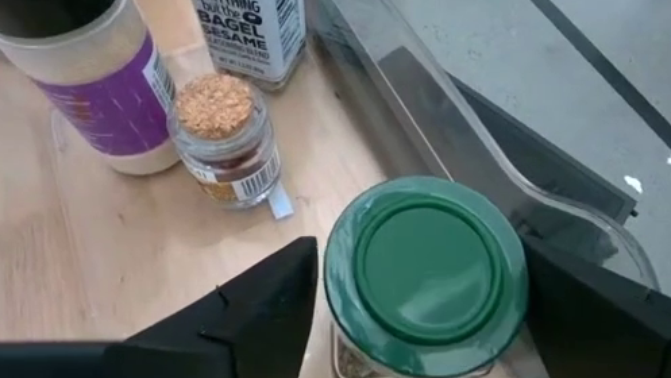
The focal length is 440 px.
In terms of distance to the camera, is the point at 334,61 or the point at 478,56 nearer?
the point at 334,61

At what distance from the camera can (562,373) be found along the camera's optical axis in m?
0.081

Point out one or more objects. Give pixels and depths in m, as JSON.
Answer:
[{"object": "small cork-topped jar", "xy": [220, 135], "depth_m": 0.175}, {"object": "everything bagel sesame jar", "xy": [242, 0], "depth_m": 0.191}, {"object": "green-lidded jar", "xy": [425, 269], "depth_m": 0.088}, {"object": "purple-labelled shaker", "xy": [73, 54], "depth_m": 0.153}]

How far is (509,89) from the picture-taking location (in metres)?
1.340

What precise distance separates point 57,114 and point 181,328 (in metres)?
0.230

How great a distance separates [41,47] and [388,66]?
0.156m

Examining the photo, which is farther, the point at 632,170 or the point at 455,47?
the point at 455,47

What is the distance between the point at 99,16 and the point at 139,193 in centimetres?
9.8

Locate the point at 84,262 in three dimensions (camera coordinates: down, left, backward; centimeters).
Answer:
(3.3, 11.4, -20.9)

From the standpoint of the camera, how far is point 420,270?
0.088 meters

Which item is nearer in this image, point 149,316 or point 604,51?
point 149,316

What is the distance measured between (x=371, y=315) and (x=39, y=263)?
18.7 centimetres

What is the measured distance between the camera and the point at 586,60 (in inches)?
55.09

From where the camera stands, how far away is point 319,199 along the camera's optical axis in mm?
222

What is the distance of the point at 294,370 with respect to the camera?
0.088 meters

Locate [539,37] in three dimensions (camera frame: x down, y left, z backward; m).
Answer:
(-0.530, -0.711, -1.448)

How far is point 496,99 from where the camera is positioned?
1322mm

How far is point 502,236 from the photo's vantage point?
0.294 feet
